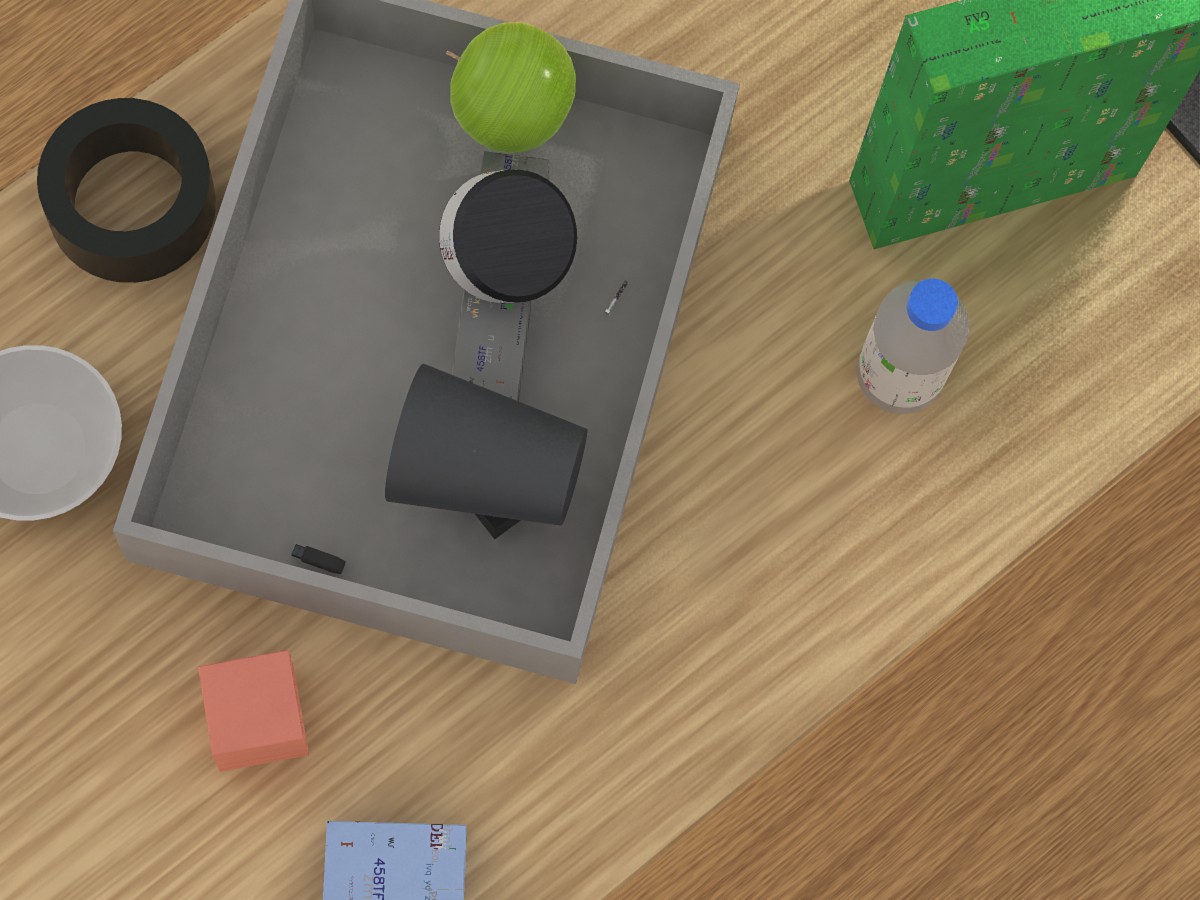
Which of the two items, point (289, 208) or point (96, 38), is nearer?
point (289, 208)

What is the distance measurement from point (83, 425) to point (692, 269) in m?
0.415

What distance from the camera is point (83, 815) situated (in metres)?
1.771

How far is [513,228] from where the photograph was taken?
179.8 centimetres

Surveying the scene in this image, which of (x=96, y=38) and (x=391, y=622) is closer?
(x=391, y=622)

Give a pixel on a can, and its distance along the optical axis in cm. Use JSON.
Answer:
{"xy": [508, 236], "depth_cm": 179.7}

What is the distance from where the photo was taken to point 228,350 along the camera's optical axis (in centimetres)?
186.0

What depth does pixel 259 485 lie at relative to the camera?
6.017 feet

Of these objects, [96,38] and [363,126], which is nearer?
[363,126]

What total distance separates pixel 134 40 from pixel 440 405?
3.339 feet

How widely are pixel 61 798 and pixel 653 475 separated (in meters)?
0.431

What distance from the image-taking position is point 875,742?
247.2 cm

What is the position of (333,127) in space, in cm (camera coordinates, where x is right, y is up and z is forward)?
(-18.0, 21.8, 190.8)

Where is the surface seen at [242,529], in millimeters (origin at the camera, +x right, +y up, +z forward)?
(-231, -51, 1825)

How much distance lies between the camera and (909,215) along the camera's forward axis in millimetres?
1857

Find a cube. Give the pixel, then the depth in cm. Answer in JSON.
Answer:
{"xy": [253, 710], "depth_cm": 173.7}

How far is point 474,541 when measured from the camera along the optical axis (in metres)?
1.830

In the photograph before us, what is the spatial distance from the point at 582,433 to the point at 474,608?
0.481ft

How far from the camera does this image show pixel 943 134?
5.670ft
